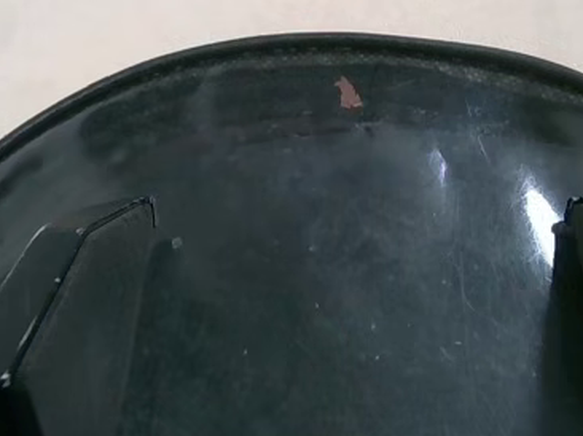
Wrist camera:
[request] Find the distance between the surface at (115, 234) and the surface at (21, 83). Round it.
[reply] 3 inches
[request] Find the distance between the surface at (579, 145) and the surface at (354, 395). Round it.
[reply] 2 inches
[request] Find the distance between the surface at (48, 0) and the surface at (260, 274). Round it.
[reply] 4 inches
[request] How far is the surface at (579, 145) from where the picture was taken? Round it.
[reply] 4 inches
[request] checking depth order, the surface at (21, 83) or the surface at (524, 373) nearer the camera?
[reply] The surface at (524, 373)
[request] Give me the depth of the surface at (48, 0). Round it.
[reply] 7 inches
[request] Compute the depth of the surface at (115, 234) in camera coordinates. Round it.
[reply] 3 inches
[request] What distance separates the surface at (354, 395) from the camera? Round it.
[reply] 4 inches
